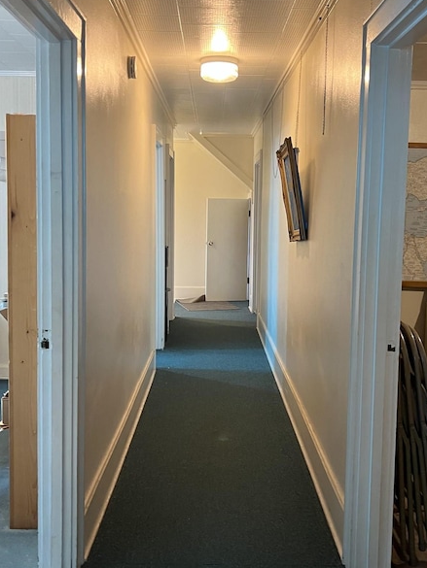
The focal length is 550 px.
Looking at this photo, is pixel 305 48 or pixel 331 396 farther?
pixel 305 48

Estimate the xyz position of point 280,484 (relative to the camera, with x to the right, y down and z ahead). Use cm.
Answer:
(34, 102, 286)

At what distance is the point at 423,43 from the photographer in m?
2.80

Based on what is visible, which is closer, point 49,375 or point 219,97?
point 49,375

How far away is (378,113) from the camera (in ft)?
6.32

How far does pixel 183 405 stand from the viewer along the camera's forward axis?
4.01 meters

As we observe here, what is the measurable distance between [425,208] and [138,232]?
74.5 inches

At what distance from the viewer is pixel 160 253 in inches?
212

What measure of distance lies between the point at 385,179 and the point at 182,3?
1.44m

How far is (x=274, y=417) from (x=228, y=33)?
2451mm

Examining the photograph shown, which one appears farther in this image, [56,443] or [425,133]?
[425,133]

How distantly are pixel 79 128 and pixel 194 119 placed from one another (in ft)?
14.9

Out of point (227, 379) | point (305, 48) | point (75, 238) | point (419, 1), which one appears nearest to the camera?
point (419, 1)

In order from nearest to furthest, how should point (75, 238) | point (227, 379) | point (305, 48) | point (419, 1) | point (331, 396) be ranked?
point (419, 1) → point (75, 238) → point (331, 396) → point (305, 48) → point (227, 379)

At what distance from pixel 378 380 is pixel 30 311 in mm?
1430

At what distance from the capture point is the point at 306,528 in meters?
2.46

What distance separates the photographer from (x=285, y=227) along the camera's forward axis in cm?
421

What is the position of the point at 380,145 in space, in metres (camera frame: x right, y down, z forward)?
(0.60, -0.50, 1.94)

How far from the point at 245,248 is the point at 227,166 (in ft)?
4.29

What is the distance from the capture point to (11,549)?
7.53 ft

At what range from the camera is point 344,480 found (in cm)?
227

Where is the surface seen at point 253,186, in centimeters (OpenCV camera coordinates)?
(55, -133, 751)

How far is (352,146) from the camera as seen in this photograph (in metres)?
2.16
